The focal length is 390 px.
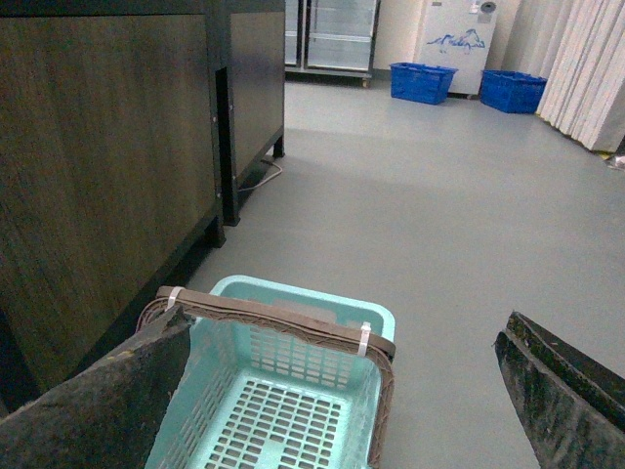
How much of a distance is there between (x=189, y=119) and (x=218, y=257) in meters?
0.362

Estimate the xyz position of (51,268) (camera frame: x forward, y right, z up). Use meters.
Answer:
(0.470, -0.317, -0.034)

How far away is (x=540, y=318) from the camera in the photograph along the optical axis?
34.62 inches

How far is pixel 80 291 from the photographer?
523mm

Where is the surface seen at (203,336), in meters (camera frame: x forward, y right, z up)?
(0.571, -0.159, -0.142)

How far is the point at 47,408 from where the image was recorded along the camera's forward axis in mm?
63

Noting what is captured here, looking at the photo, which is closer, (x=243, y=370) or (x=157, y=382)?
(x=157, y=382)

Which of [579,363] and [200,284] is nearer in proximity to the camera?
[579,363]

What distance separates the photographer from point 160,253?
0.737 meters

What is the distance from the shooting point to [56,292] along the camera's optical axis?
1.575 feet

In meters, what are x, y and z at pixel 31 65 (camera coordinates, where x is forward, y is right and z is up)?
(0.410, -0.298, 0.184)

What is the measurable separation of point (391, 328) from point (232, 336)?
27.2cm

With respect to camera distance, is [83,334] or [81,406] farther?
[83,334]

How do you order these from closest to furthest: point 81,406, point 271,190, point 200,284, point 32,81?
point 81,406
point 32,81
point 200,284
point 271,190

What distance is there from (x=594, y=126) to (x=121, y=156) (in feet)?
7.730

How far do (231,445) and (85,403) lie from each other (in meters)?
0.606

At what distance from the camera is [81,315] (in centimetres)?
53.0

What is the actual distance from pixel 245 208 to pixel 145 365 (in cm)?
118.5

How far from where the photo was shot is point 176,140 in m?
0.742

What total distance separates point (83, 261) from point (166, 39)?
0.402m

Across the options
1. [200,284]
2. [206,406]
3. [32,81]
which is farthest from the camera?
[200,284]

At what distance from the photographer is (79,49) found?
1.551 feet

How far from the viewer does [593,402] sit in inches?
2.80
